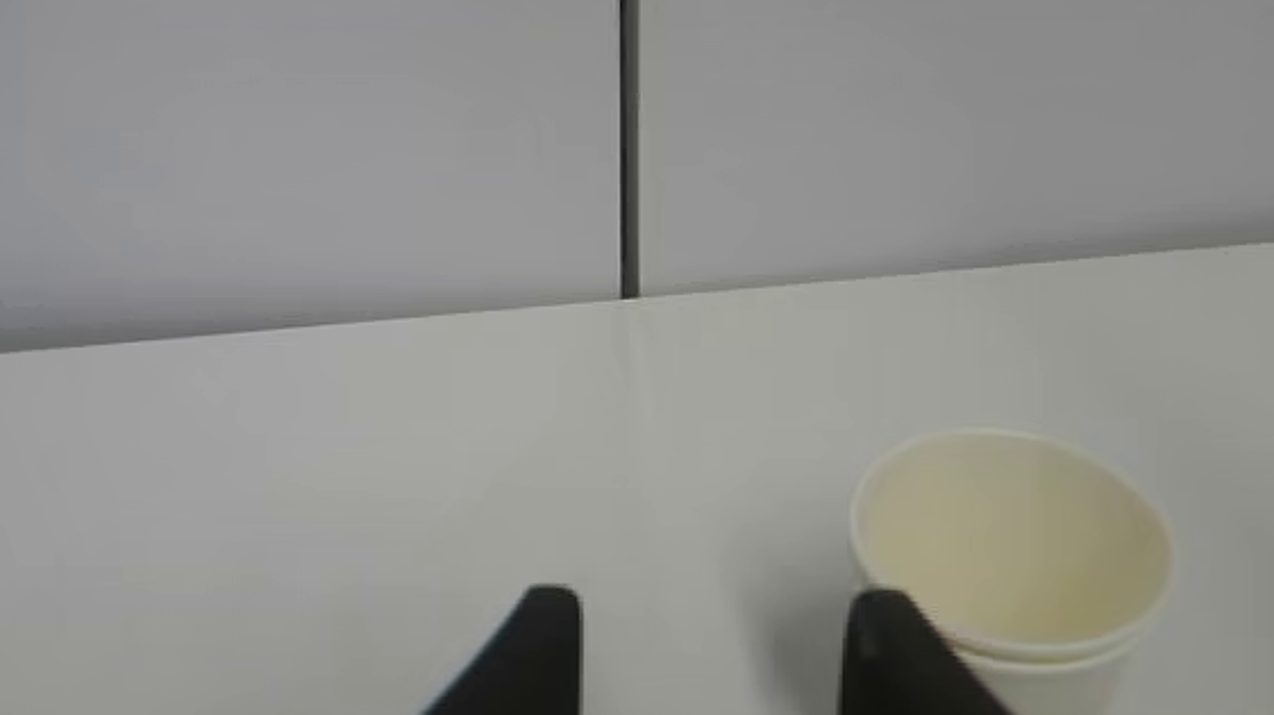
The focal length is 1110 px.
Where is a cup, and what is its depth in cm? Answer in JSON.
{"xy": [1023, 548], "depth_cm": 28.3}
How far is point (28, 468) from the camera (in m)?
0.398
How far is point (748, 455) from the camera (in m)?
0.415
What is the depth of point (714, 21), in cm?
45.6
